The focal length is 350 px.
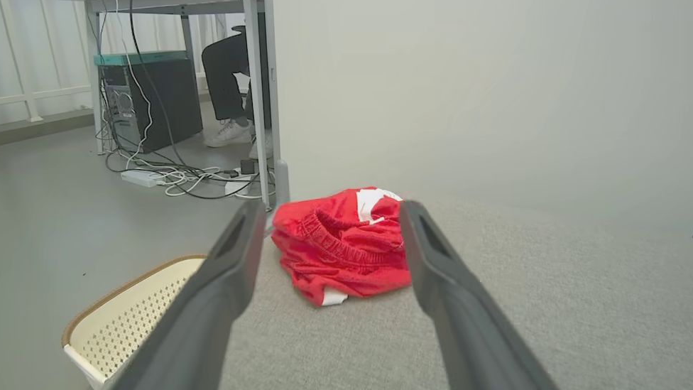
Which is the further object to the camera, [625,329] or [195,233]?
[195,233]

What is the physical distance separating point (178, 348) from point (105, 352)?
78.3 centimetres

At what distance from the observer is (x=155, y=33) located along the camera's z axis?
8.905ft

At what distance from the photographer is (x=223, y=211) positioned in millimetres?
1352

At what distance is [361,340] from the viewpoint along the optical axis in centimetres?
28.0

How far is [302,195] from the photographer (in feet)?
3.584

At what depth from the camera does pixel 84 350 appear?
603 mm

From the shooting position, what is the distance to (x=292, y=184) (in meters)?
1.101

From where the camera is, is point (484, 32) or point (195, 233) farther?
point (195, 233)

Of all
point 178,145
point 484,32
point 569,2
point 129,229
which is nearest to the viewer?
point 569,2

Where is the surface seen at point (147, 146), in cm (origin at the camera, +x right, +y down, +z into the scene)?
(-110.3, -26.7, 188.8)

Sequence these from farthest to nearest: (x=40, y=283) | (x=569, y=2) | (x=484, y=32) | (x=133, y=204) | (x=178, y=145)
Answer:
(x=178, y=145) → (x=133, y=204) → (x=40, y=283) → (x=484, y=32) → (x=569, y=2)

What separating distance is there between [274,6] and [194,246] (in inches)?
30.73

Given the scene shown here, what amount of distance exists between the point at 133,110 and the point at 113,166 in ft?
1.073

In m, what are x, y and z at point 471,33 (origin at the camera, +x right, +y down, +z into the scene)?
(0.260, -0.336, 0.710)

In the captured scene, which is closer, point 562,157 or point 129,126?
point 562,157

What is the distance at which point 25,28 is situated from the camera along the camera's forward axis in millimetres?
2199

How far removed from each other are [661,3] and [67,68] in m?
3.303

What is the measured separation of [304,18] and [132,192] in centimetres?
117.8

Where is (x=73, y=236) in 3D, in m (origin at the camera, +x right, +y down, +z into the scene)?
(-0.992, 0.153, 1.227)

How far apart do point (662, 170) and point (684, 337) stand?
0.532 meters

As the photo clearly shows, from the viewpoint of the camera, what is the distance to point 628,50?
603 millimetres

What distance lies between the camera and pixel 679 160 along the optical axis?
63.0 centimetres
